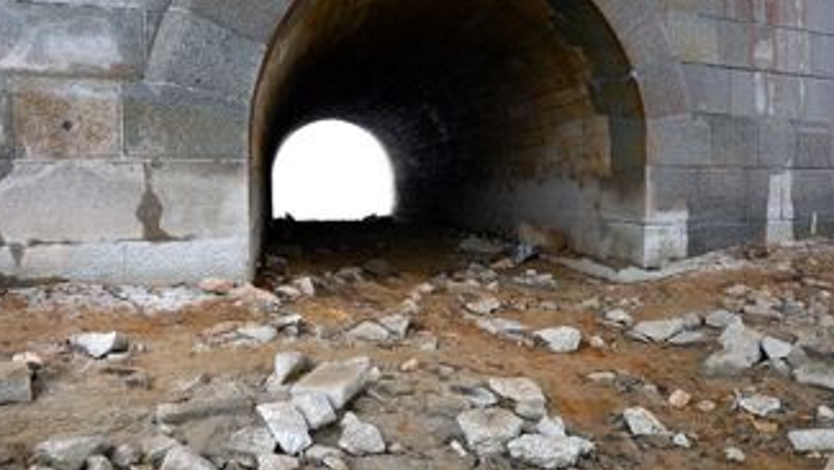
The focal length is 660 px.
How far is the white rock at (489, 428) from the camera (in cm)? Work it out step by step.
Edge pixels: (456, 424), (524, 424)
Actual size ≈ 23.5 cm
Size in the image = 524 - 456 = 68 px
Depth = focal length * actual size / size in the image = 660 * 23.5 / 68 = 228.1 cm
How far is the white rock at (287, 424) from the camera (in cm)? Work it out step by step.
Edge pixels: (270, 401), (302, 452)
Actual size ≈ 19.7 cm
Size in the image = sqrt((302 - 270)^2 + (452 - 401)^2) = 60 px
Depth = focal length * actual size / size in the image = 660 * 19.7 / 60 = 216.7 cm
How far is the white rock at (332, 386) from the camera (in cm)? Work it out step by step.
Edge pixels: (291, 390), (371, 377)
Actual size ≈ 30.8 cm
Size in the image = sqrt((371 - 291)^2 + (390 - 377)^2) = 81 px
Depth = focal length * actual size / size in the image = 660 * 30.8 / 81 = 251.0 cm
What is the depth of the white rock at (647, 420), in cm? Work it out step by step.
Edge pixels: (623, 410), (668, 433)
Actual size ≈ 19.6 cm
Size in the image = sqrt((668 - 623)^2 + (433 - 410)^2) = 51 px
Depth = focal length * actual size / size in the image = 660 * 19.6 / 51 = 253.6 cm
